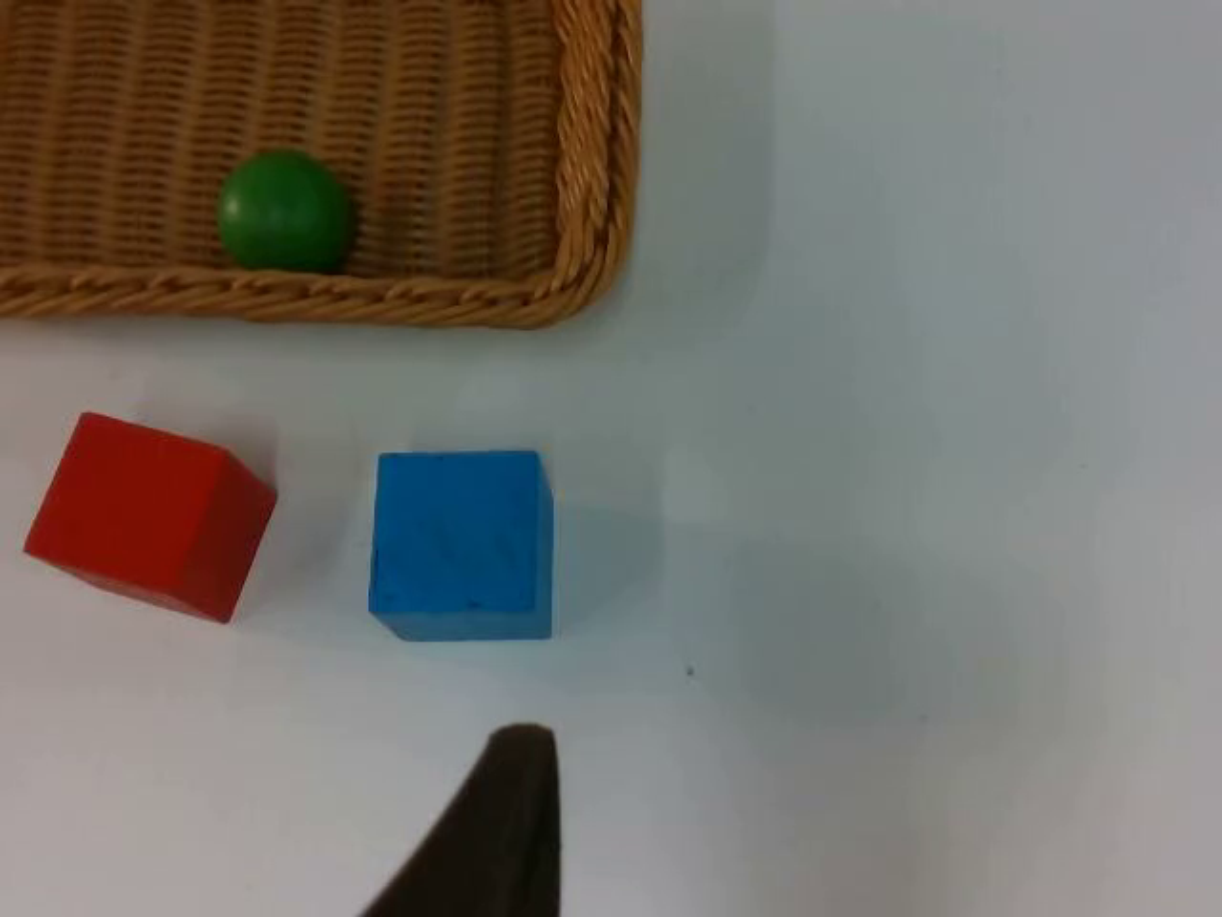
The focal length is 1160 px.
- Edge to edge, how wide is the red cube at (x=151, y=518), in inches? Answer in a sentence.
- The span of the red cube at (x=151, y=518) from edge to edge is 2.6 in.
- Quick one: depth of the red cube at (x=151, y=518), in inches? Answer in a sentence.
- The red cube at (x=151, y=518) is at a depth of 13.9 in.
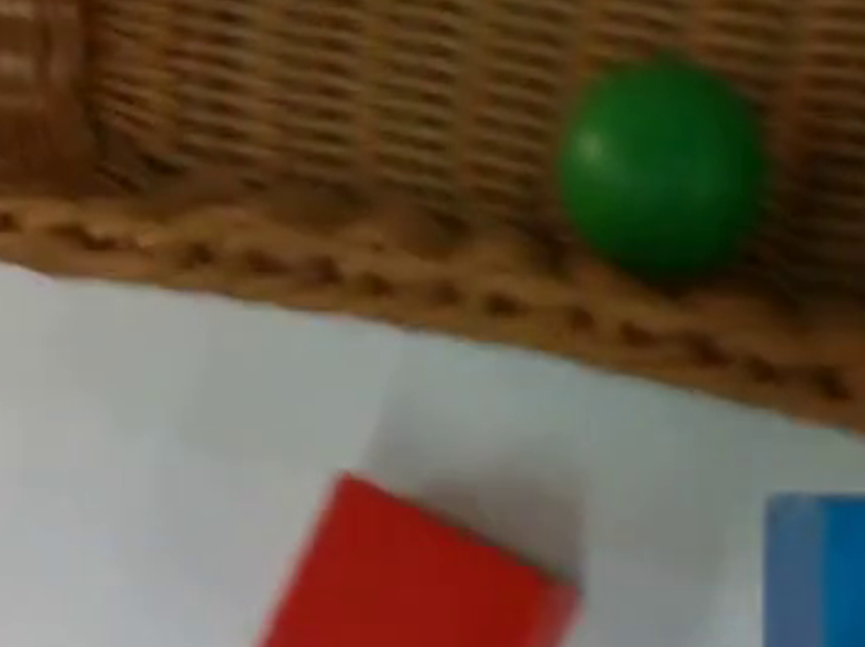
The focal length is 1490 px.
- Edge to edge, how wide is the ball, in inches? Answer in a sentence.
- The span of the ball from edge to edge is 1.7 in.
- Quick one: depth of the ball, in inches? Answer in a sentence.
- The ball is at a depth of 11.7 in.
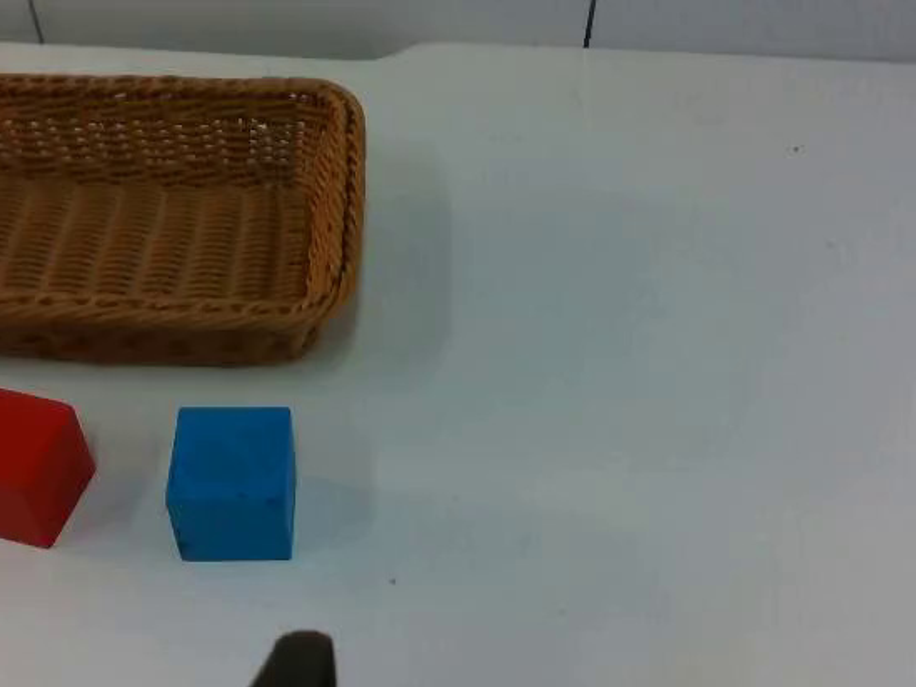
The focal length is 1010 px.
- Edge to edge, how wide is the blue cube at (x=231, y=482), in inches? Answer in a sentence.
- The span of the blue cube at (x=231, y=482) from edge to edge is 2.1 in.
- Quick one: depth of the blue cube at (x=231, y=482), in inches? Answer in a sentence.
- The blue cube at (x=231, y=482) is at a depth of 16.4 in.
